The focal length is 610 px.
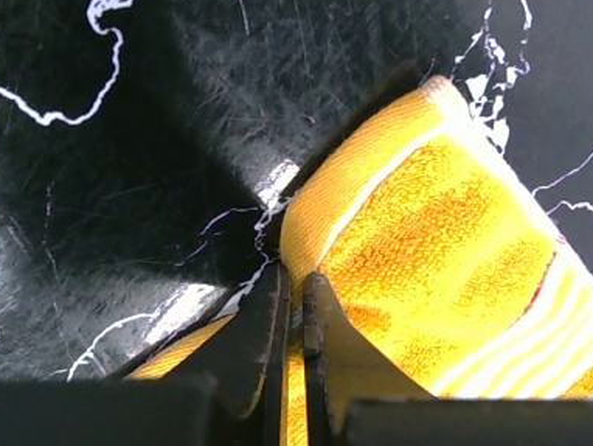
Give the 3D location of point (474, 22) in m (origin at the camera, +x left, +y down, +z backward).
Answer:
(-0.041, -0.047, -0.139)

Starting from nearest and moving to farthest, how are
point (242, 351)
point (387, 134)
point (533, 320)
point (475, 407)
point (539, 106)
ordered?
point (475, 407) < point (242, 351) < point (387, 134) < point (539, 106) < point (533, 320)

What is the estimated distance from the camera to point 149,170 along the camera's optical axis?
0.12m

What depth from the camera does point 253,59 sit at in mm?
121

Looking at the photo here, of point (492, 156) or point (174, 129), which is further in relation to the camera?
point (492, 156)

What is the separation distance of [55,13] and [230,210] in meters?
0.05

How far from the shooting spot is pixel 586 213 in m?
0.19

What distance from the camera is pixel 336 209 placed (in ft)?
0.45

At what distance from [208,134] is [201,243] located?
26mm

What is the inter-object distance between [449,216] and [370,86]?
0.04 m

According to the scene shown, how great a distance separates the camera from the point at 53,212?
0.12 meters

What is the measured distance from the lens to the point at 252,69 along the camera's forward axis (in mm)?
122

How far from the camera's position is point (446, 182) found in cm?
15.1

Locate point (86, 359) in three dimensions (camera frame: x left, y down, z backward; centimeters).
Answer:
(4.9, 3.2, -14.1)

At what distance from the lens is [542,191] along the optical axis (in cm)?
18.0

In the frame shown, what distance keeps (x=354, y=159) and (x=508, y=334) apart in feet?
0.32

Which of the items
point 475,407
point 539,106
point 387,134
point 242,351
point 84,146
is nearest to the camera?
point 475,407

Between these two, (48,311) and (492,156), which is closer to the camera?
(48,311)

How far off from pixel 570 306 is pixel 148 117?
0.16 metres

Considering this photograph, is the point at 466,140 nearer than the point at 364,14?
No

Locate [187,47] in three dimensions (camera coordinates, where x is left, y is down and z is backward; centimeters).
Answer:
(2.1, -3.3, -11.4)

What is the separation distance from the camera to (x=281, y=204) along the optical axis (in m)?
0.14

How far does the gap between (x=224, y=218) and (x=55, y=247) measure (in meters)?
0.04
